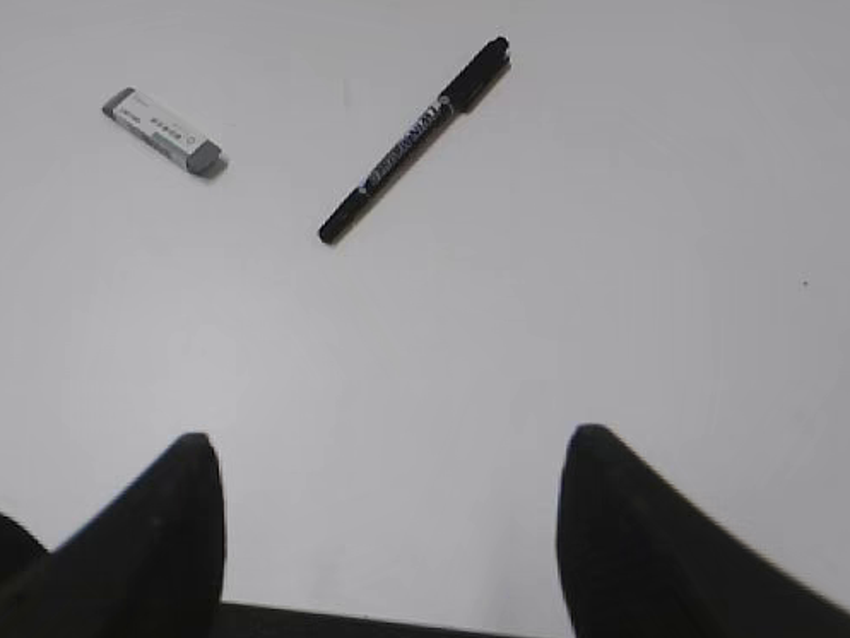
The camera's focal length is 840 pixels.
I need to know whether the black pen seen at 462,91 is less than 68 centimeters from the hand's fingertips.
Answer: Yep
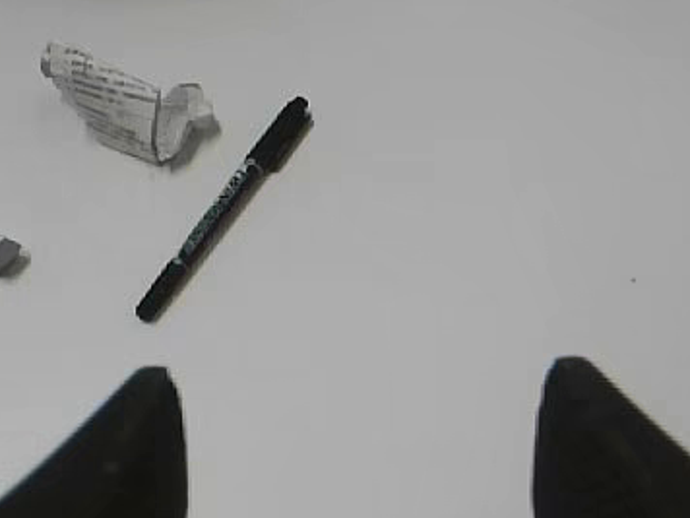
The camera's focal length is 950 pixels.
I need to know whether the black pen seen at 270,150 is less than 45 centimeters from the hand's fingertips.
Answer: Yep
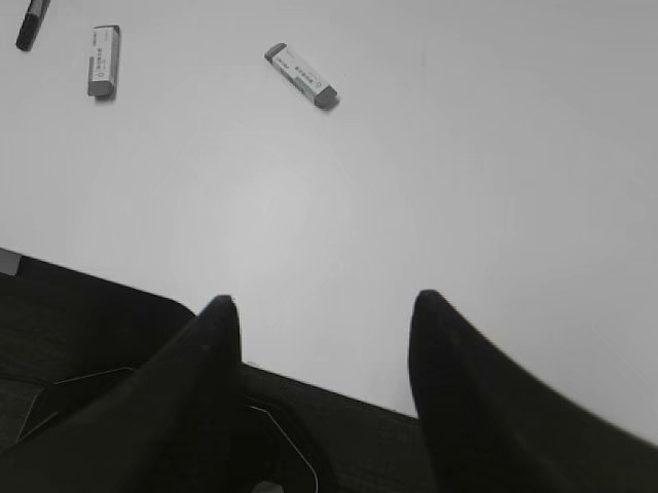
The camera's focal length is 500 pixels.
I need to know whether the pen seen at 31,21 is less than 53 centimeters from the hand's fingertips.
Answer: Yep
